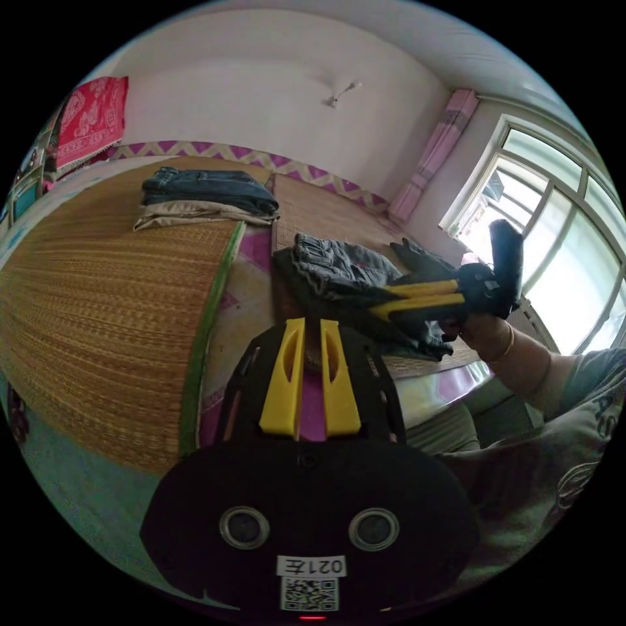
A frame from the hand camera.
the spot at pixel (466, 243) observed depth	143.1 cm.
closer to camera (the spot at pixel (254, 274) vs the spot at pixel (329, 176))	The spot at pixel (254, 274).
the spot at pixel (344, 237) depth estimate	72.0 cm.
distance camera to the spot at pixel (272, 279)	37.5 cm.
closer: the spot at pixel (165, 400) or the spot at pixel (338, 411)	The spot at pixel (338, 411).
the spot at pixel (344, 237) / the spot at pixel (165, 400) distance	76.5 cm.
